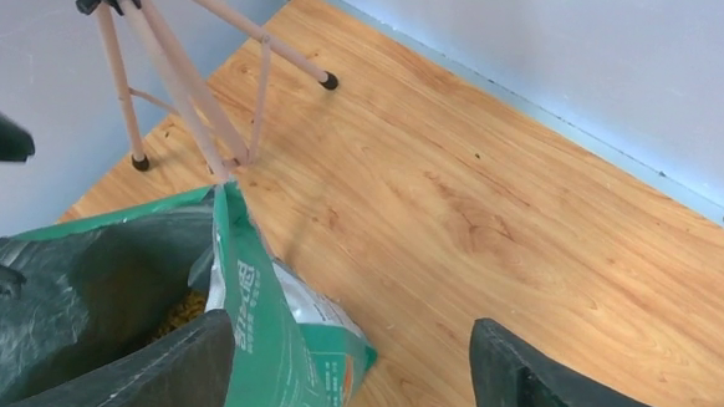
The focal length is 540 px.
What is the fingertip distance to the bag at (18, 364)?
0.178 m

